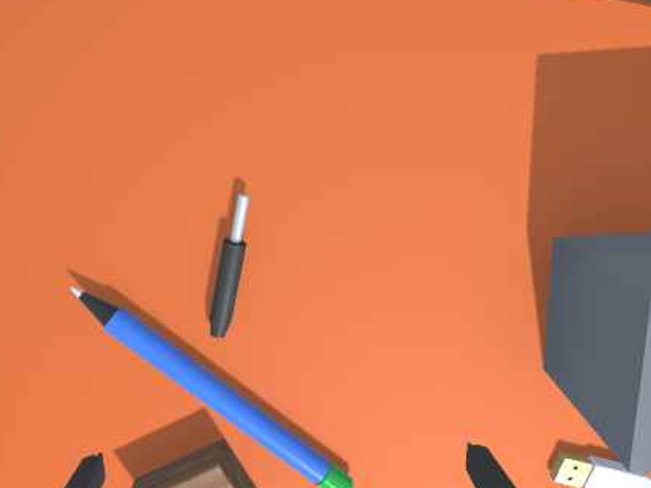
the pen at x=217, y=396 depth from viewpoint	22.0 cm.
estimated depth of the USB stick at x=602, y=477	24.1 cm.
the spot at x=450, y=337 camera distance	22.9 cm.
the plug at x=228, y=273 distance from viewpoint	20.8 cm.
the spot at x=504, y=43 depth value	19.9 cm.
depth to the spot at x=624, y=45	20.2 cm.
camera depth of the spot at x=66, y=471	23.9 cm.
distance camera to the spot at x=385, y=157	20.8 cm.
